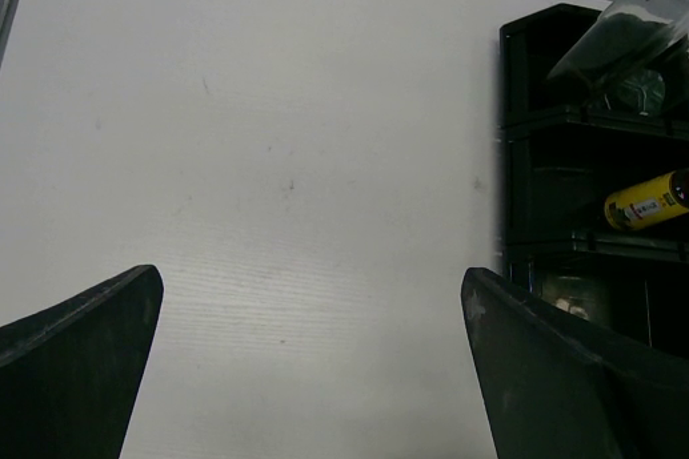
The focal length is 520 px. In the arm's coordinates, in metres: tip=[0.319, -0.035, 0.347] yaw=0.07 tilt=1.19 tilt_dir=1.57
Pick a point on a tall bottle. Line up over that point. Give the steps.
Tall bottle: pixel (651, 17)
Spot straight below the gripper: (261, 343)
Offset right in the image ≈ 0.274 m
Offset up in the image ≈ 0.233 m
Image right, in the arm's axes = (cos(yaw), sin(yaw)) = (cos(0.07), sin(0.07)) = (0.998, 0.070)
Image up, in the arm's axes = (-sin(yaw), cos(yaw)) = (-0.070, 0.998)
Move = offset right × image right + offset up × image up = 0.274 × (0.998, 0.070) + 0.233 × (-0.070, 0.998) = (0.257, 0.252) m
Target = tip + move = (0.319, -0.035) + (0.257, 0.252) = (0.576, 0.217) m
Length of the move = √(0.257² + 0.252²) = 0.360 m
Lined up already (within 0.02 m)? 0.360 ≥ 0.02, so no
